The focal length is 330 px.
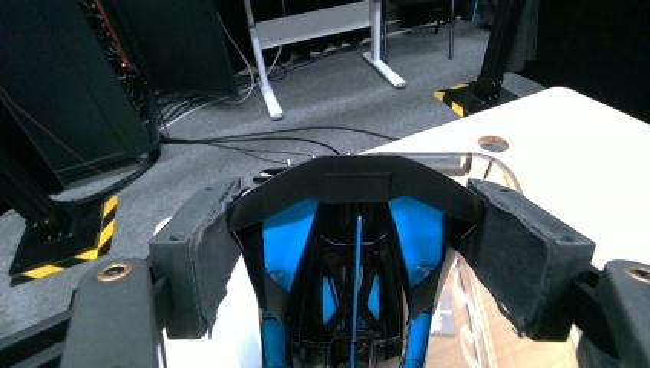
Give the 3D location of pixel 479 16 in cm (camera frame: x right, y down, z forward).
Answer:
(111.7, -122.0, 239.4)

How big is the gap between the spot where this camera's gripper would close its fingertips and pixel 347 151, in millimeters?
1457

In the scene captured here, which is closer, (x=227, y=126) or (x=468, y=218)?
(x=468, y=218)

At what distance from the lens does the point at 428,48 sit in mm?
2286

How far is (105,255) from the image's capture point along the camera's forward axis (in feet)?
4.059

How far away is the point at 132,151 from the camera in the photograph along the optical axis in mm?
1550

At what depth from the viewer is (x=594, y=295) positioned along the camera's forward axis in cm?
6.3

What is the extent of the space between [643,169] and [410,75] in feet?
5.484

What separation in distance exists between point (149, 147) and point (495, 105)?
1718 mm

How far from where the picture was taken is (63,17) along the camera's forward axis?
1169 millimetres

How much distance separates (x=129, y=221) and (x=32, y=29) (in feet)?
2.460

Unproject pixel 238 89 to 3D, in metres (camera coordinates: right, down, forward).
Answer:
(-0.536, -0.587, 2.062)

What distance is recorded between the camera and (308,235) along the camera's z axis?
3.44 inches

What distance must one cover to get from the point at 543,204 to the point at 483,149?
0.430 feet

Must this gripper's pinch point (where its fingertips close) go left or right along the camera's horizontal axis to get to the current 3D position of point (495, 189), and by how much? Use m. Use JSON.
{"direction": "right", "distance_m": 0.037}

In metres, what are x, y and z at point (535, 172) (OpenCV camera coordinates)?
(0.318, -0.018, 0.498)

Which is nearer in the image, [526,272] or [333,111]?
[526,272]

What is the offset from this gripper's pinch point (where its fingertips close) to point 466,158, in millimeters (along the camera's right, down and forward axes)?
(140, -34, 236)

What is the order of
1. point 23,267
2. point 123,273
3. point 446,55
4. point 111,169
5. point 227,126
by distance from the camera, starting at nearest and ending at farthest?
point 123,273, point 23,267, point 111,169, point 227,126, point 446,55

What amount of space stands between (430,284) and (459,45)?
2.550 meters

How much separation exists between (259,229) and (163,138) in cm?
189.4

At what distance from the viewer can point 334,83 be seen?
6.683ft

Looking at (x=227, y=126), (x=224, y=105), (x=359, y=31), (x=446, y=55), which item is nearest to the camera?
(x=227, y=126)

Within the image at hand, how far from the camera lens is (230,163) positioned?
156.9 centimetres

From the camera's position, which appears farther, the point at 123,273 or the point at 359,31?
the point at 359,31

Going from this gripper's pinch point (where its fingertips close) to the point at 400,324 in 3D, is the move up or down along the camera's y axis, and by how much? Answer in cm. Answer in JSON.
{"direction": "down", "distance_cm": 3.3}

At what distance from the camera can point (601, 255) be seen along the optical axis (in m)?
0.392
